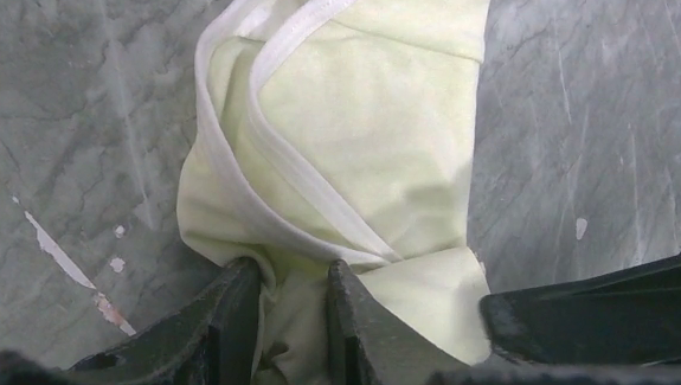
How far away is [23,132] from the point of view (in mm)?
118

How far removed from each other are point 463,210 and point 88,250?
12.1 cm

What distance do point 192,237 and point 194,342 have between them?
6.2 cm

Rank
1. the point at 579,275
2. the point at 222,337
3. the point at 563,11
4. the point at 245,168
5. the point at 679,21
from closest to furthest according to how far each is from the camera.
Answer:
the point at 222,337
the point at 245,168
the point at 563,11
the point at 579,275
the point at 679,21

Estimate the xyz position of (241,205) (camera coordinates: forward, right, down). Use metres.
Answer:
(0.137, -0.027, 0.004)

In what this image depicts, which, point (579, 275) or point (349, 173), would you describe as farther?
point (579, 275)

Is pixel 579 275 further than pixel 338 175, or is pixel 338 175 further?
pixel 579 275

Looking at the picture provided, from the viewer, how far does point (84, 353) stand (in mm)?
128

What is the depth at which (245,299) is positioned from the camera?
121 millimetres

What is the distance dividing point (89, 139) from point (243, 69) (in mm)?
45

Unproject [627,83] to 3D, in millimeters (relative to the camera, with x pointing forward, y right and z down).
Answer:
(254, 138, -52)

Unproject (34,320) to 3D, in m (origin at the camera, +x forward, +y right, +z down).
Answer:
(0.121, -0.076, 0.032)

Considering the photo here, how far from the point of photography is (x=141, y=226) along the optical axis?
5.28 inches

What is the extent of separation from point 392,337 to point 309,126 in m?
0.08

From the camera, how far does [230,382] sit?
0.323 ft

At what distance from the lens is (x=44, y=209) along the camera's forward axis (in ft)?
0.40

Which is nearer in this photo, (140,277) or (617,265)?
(140,277)

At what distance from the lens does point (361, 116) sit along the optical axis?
16.3cm

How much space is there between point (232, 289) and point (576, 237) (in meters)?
0.18

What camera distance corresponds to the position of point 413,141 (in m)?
0.17

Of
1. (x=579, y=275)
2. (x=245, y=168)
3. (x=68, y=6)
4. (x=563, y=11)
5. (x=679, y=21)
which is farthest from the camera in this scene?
(x=679, y=21)

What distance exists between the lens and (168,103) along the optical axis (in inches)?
5.36

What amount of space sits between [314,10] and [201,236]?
7.3 centimetres
